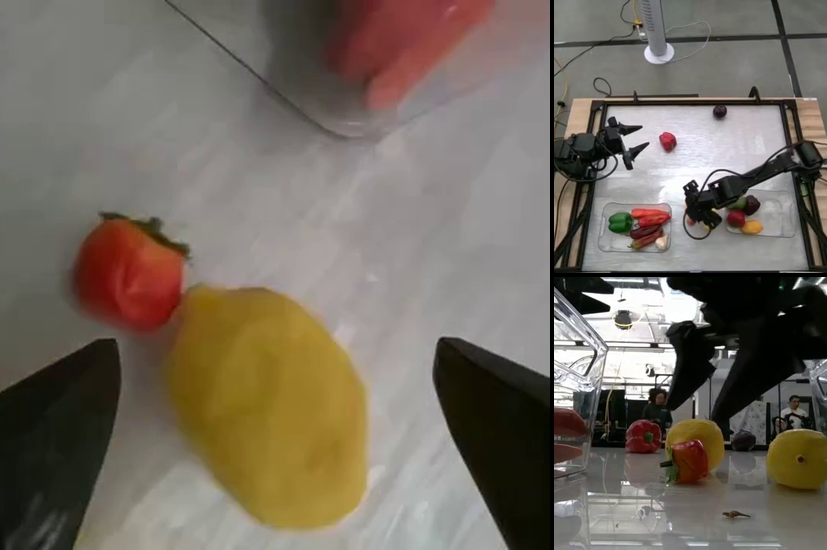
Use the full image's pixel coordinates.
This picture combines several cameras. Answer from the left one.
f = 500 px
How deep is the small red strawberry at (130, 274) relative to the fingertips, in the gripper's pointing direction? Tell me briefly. Estimated 23 millimeters.
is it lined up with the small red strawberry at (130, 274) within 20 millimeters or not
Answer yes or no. No
